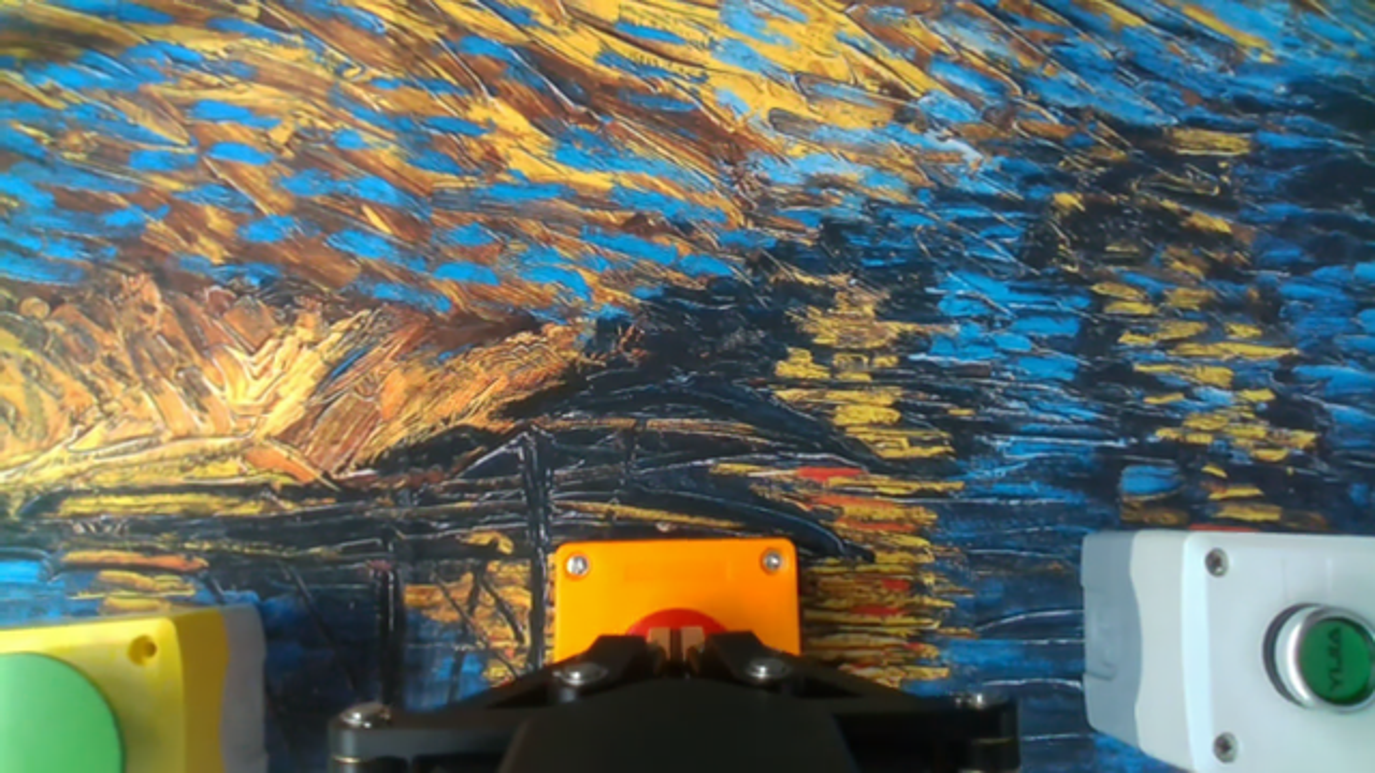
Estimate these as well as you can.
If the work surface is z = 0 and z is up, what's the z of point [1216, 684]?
70 millimetres
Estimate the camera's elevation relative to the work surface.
355 millimetres
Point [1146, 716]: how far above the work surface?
44 millimetres
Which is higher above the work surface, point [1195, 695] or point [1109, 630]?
point [1195, 695]
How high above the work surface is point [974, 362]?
0 millimetres
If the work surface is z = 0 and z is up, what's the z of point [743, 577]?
64 millimetres
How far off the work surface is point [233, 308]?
0 millimetres
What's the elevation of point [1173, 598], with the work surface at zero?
64 millimetres
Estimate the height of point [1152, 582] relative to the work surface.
52 millimetres
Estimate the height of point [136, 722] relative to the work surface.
69 millimetres
